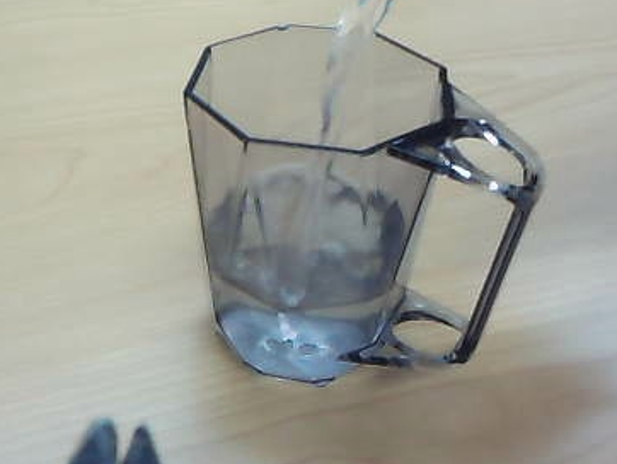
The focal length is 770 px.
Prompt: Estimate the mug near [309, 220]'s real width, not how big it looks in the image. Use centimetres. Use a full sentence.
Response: Measured across, the mug near [309, 220] comes to 10.0 centimetres.

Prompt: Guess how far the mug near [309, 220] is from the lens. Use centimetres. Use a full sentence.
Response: The z-distance from the camera to the mug near [309, 220] is 22.5 centimetres.

